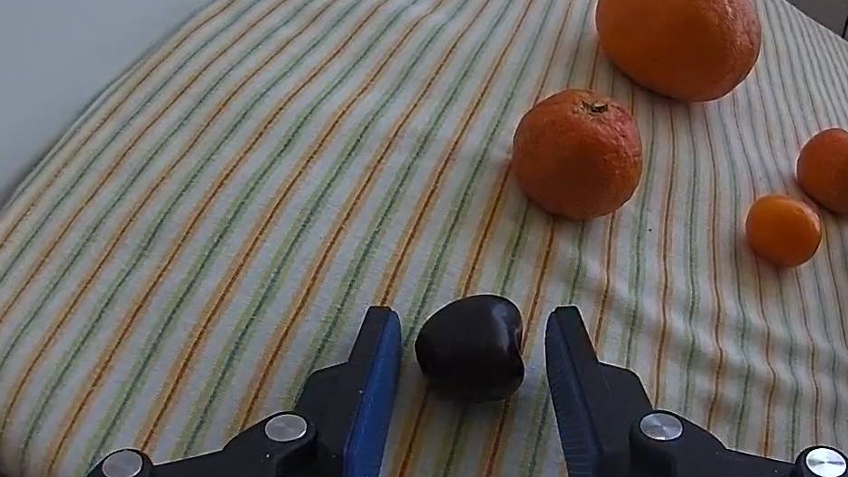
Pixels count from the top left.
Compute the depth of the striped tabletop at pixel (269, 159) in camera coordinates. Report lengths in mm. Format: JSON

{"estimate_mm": 149}

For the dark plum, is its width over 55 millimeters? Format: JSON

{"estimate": false}

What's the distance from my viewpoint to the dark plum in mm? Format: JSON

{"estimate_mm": 109}

